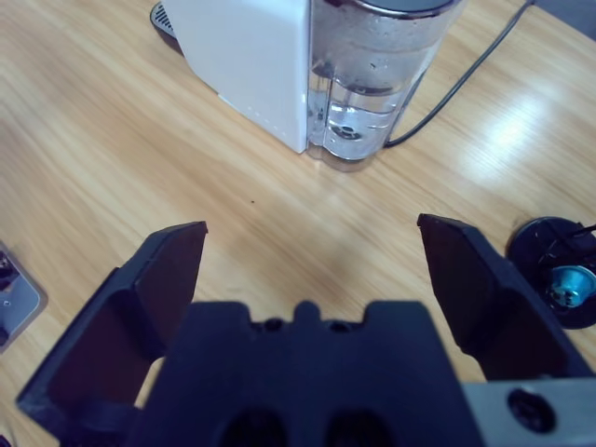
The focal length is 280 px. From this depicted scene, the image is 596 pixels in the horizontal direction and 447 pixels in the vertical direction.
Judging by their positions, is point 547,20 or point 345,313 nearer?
point 345,313

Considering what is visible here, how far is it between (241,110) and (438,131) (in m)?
0.224

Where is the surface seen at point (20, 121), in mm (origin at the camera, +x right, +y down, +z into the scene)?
(-335, -135, 311)

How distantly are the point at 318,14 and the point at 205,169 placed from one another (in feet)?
0.615

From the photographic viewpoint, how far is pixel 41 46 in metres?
0.345

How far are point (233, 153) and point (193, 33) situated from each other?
0.113 m

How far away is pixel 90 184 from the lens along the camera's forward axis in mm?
289

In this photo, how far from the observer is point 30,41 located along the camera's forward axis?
0.348 meters

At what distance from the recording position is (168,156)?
300 mm

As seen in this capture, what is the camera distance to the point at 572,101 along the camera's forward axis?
33.2 cm

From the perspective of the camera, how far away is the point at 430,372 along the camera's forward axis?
0.046 metres

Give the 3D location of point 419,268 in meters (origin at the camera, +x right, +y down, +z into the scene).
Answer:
(0.111, 0.031, 0.269)

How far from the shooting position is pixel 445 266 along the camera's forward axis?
9.9 centimetres

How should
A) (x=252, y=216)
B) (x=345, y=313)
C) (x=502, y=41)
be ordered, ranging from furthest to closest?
(x=502, y=41) → (x=252, y=216) → (x=345, y=313)

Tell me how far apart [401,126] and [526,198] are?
154 mm

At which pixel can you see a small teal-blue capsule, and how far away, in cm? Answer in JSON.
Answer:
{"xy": [570, 284], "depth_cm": 23.1}

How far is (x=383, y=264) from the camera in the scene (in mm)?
270

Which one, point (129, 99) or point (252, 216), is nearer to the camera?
point (252, 216)
